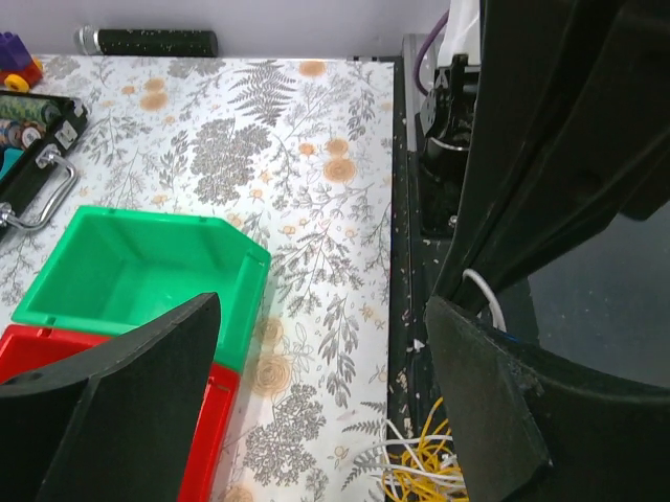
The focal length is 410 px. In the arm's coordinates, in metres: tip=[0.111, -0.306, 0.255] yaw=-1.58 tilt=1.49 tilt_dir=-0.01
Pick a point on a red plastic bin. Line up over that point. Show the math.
Red plastic bin: pixel (28, 347)
Where the gripper would land: (331, 436)
Error right in the image: about -0.239 m
Error up in the image: about 0.051 m
Image right, in the arm's axes = (cos(yaw), sin(yaw)) = (cos(-1.58), sin(-1.58)) = (-0.009, -1.000)
Image up, in the arm's axes = (-sin(yaw), cos(yaw)) = (1.000, -0.009)
Move = error right * image right + error up * image up = -0.239 * (-0.009, -1.000) + 0.051 * (1.000, -0.009) = (0.053, 0.239) m
Goal = tip + move = (0.111, -0.306) + (0.053, 0.239) = (0.164, -0.067) m
Length of the move = sqrt(0.053^2 + 0.239^2) = 0.245 m
Lined up before the move (within 0.02 m)? 0.245 >= 0.02, so no
